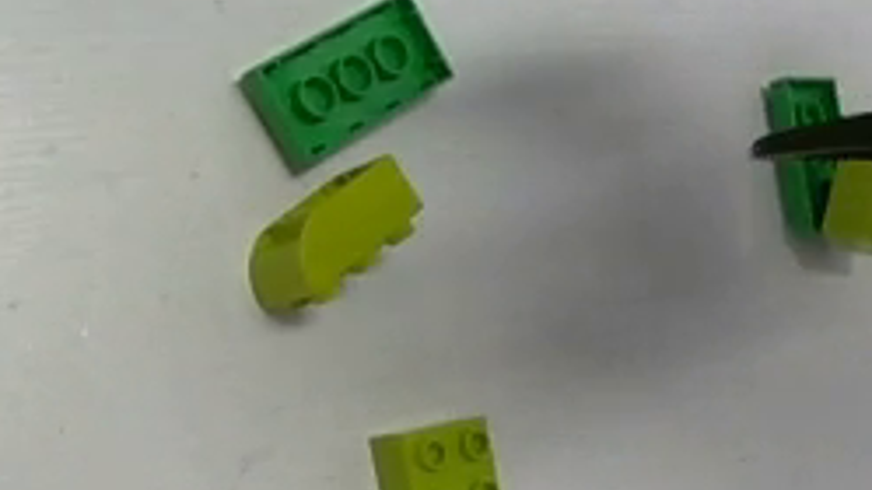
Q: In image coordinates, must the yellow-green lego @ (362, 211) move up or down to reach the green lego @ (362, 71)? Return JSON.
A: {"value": "up"}
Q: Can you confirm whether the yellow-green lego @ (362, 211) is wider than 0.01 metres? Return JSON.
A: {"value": true}
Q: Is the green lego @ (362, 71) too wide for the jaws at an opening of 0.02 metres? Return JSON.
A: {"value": true}
